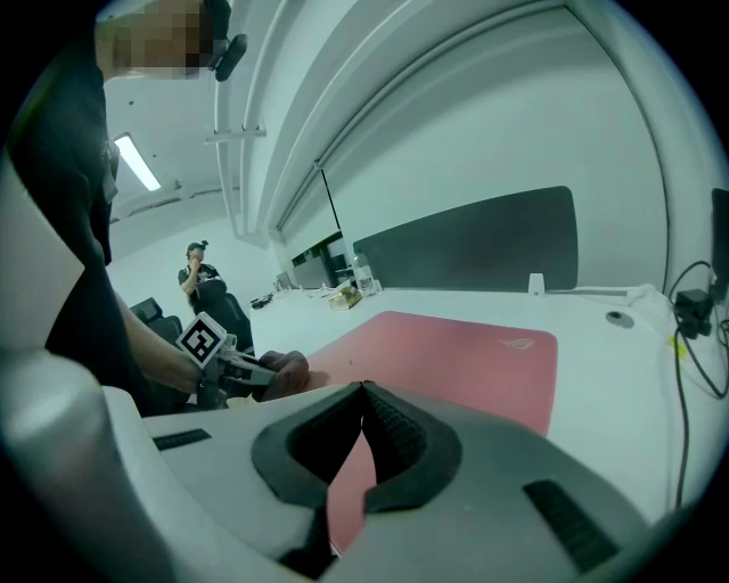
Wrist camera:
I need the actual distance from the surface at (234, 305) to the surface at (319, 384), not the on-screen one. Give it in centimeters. About 132.6 centimeters.
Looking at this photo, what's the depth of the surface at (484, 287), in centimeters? 43.7 centimeters or so.
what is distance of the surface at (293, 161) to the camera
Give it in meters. Roughly 1.137 meters from the viewpoint.
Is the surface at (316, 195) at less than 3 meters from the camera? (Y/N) Y
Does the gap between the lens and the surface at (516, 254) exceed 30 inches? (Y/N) N
